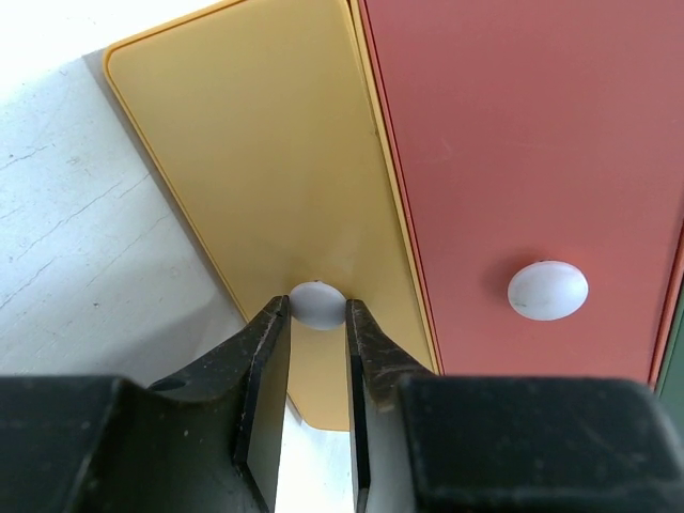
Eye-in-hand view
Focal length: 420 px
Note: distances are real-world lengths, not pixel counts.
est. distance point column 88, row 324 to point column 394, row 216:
3.4 inches
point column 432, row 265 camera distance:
5.1 inches
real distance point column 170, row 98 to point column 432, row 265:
3.5 inches
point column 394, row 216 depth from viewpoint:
4.8 inches
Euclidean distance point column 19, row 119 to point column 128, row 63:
1.2 inches
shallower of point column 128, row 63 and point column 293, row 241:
point column 128, row 63
